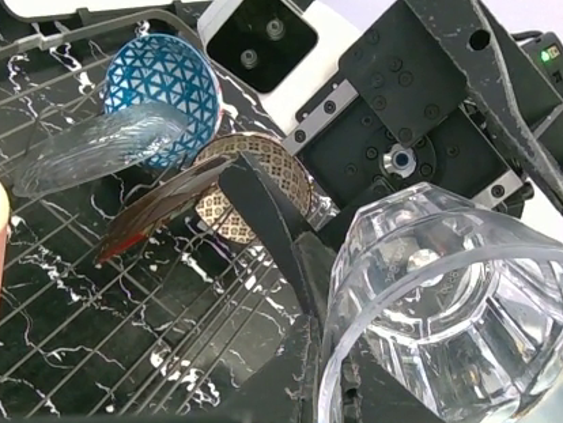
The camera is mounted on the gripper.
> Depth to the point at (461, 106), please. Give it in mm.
228 mm
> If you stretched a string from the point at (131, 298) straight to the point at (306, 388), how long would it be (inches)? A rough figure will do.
16 in
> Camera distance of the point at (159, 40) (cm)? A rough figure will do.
50 cm
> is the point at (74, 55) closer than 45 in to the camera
yes
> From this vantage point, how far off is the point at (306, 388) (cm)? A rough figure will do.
9 cm
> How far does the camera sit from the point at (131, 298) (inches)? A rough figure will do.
19 in
